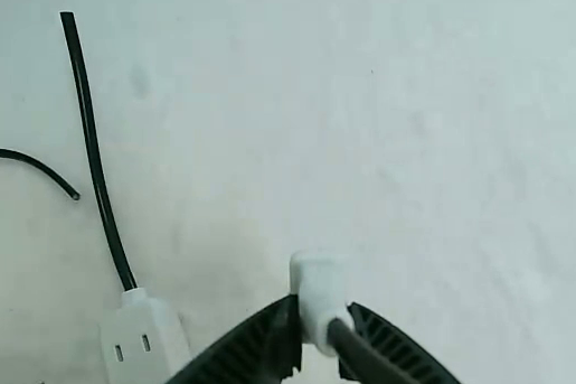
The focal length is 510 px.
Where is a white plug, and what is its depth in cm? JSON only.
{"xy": [317, 283], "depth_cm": 13.5}
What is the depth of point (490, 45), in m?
0.217
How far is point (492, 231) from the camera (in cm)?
20.9
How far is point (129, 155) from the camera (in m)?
0.241
